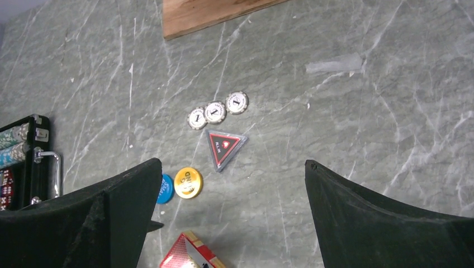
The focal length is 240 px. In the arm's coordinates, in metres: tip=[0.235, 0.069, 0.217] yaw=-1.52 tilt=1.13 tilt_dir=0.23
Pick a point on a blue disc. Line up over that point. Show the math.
Blue disc: at (166, 190)
Going straight down, the gripper lands at: (293, 177)
Error right in the image ≈ -0.207 m
Error up in the image ≈ -0.018 m
Image right, in the arm's axes = (cos(yaw), sin(yaw)) = (cos(-1.52), sin(-1.52)) = (0.051, -0.999)
Image up, in the arm's axes = (-sin(yaw), cos(yaw)) = (0.999, 0.051)
Move = error right × image right + error up × image up = -0.207 × (0.051, -0.999) + (-0.018) × (0.999, 0.051) = (-0.029, 0.206) m
Goal = tip + move = (0.235, 0.069) + (-0.029, 0.206) = (0.206, 0.275) m
Length of the move = √((-0.029)² + 0.206²) = 0.208 m
Lined up before moving (within 0.02 m)? 0.208 ≥ 0.02, so no
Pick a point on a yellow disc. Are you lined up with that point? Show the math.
Yellow disc: at (188, 178)
Going straight down, the gripper lands at: (293, 177)
Error right in the image ≈ -0.166 m
Error up in the image ≈ 0.000 m
Image right, in the arm's axes = (cos(yaw), sin(yaw)) = (cos(-1.52), sin(-1.52)) = (0.051, -0.999)
Image up, in the arm's axes = (-sin(yaw), cos(yaw)) = (0.999, 0.051)
Move = error right × image right + error up × image up = -0.166 × (0.051, -0.999) + 0.000 × (0.999, 0.051) = (-0.008, 0.166) m
Goal = tip + move = (0.235, 0.069) + (-0.008, 0.166) = (0.227, 0.235) m
Length of the move = √((-0.008)² + 0.166²) = 0.166 m
Lined up (within 0.02 m)? 0.166 ≥ 0.02, so no
